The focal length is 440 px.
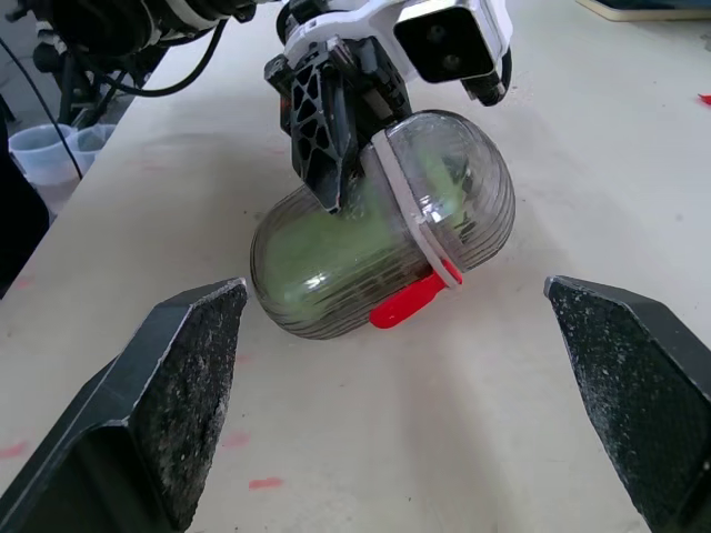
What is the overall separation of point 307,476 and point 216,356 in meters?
0.09

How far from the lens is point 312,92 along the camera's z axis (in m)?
0.18

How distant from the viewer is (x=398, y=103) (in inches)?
8.36

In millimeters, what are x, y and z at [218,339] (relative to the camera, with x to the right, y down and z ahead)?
(-27, 14, 83)

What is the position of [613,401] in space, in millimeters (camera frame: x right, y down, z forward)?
(46, 24, 78)

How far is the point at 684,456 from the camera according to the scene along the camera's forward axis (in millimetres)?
61

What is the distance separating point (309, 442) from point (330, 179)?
9.9cm

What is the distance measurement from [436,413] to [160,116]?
0.34m

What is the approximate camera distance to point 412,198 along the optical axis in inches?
5.98

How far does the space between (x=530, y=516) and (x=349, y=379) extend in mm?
79

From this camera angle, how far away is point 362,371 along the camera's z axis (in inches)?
7.08

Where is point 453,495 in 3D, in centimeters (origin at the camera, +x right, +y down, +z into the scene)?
(3.2, 7.6, 14.4)

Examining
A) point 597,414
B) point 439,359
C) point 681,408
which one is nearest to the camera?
point 681,408

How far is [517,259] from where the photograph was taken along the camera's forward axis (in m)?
0.23

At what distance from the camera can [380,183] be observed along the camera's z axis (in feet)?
0.53

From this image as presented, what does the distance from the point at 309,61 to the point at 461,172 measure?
0.303 feet

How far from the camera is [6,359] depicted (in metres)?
0.19

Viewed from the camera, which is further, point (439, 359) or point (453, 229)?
point (439, 359)

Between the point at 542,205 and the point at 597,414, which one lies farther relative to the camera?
the point at 542,205

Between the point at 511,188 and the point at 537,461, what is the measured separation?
0.10 metres

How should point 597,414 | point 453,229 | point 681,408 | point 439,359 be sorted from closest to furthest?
point 681,408
point 597,414
point 453,229
point 439,359

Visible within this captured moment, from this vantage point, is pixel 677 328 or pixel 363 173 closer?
pixel 677 328

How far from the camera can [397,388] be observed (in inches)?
6.85
